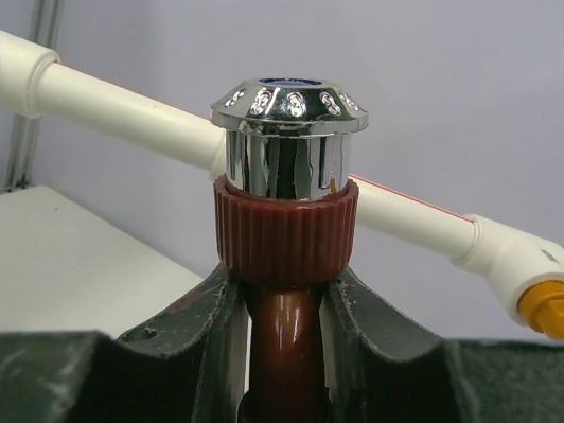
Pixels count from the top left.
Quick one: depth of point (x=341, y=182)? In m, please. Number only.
0.102
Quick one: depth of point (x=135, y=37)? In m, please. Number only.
0.699
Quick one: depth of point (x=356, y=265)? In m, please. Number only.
0.680
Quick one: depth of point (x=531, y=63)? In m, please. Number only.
0.524
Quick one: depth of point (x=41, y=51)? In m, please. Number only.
0.187
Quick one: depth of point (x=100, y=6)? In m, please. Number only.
0.705
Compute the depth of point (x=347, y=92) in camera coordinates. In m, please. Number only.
0.613
